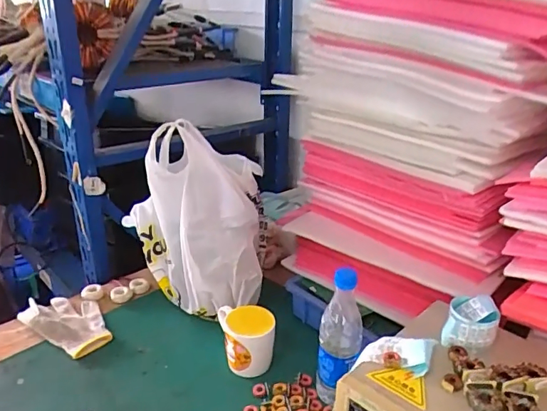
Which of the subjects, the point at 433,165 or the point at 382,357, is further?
the point at 433,165

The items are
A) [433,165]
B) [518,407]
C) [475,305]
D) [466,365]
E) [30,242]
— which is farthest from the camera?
[30,242]

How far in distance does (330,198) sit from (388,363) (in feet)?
1.378

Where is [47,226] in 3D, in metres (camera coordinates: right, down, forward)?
(-0.680, 0.063, 1.421)

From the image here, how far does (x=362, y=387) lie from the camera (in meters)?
0.563

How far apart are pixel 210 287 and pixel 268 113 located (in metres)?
0.688

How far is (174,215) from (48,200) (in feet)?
2.174

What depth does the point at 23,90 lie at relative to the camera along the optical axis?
105.6cm

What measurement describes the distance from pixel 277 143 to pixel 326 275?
55.4cm

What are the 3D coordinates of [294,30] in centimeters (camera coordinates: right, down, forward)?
(5.6, -46.8, 126.4)

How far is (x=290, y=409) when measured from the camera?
2.414 feet

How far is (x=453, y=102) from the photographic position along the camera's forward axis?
29.42 inches

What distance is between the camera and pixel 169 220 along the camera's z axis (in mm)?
880

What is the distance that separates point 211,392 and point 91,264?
0.461 metres

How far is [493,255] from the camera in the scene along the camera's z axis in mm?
771

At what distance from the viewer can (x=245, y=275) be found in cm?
89.0

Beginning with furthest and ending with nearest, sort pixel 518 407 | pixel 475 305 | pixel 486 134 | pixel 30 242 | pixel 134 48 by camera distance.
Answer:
1. pixel 30 242
2. pixel 134 48
3. pixel 486 134
4. pixel 475 305
5. pixel 518 407

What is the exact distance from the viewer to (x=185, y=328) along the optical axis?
911 millimetres

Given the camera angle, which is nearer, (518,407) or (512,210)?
(518,407)

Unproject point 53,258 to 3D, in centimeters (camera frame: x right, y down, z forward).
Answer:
(-65.2, 15.7, 139.8)

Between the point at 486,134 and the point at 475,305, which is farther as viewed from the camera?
the point at 486,134

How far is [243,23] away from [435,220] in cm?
83.5

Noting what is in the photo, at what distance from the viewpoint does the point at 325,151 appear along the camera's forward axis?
93.2 centimetres
